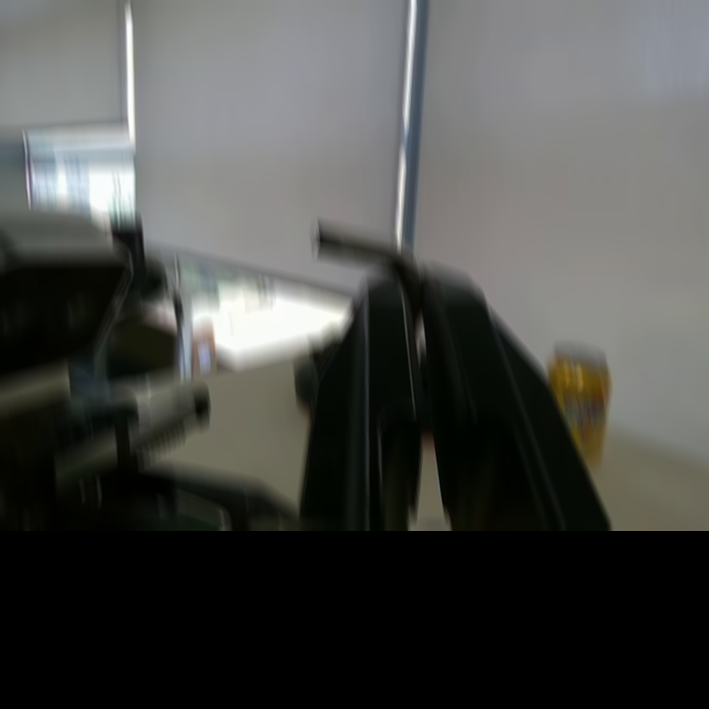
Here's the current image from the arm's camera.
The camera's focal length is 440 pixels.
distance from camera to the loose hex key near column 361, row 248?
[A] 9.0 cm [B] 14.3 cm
A
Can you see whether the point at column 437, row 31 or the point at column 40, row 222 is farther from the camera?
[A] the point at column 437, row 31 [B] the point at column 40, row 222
A
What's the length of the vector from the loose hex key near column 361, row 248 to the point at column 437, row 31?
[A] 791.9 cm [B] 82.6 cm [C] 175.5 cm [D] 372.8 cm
B
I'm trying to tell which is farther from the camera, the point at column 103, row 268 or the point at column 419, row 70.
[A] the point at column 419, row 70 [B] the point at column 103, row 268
A
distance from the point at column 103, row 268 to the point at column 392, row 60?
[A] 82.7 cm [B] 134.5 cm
A
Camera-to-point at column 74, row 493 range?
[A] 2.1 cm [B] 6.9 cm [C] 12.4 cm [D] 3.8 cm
C
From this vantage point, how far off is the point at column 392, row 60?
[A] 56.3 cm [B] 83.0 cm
B
